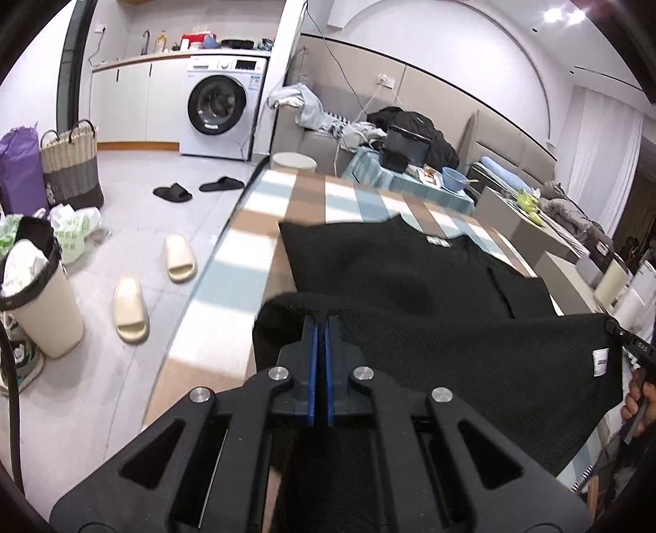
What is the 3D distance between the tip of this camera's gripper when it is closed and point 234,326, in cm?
14.3

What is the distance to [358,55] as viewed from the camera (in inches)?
79.79

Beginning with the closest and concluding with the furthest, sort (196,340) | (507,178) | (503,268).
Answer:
(196,340)
(503,268)
(507,178)

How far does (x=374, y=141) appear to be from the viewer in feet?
5.257

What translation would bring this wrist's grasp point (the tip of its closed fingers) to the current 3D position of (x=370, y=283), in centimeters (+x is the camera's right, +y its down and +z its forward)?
(5.7, -0.5, 15.6)

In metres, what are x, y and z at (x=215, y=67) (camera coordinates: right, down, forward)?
(-0.849, -1.527, 1.450)

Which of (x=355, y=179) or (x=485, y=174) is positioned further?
(x=485, y=174)

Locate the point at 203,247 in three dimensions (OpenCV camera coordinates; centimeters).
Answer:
(-53.9, -4.8, 107.2)

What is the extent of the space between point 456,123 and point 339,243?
3250 mm

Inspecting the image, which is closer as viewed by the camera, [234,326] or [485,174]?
[234,326]

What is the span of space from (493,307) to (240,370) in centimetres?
34.9

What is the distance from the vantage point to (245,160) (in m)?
1.993

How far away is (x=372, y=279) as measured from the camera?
29.2 centimetres

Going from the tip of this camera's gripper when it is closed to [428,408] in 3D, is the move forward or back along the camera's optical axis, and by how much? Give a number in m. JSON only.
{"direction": "back", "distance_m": 0.068}

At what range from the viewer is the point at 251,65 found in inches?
58.65

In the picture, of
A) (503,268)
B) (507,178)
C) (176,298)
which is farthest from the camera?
(507,178)

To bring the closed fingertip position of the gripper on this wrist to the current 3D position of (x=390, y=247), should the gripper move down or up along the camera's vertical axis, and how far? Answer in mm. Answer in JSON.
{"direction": "up", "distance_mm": 51}

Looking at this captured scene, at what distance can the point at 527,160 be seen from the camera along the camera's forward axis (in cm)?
263.0

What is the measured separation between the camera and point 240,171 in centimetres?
182.8

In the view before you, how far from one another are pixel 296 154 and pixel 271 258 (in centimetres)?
157.8

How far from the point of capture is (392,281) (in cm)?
29.3

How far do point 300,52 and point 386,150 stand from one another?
125.9cm

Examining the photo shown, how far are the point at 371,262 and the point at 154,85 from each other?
2566mm

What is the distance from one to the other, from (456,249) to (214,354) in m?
0.440

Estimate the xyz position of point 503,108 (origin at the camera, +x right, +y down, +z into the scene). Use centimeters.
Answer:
(245.0, -202.0, 226.6)

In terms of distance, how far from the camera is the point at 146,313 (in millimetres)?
709

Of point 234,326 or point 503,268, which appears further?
point 503,268
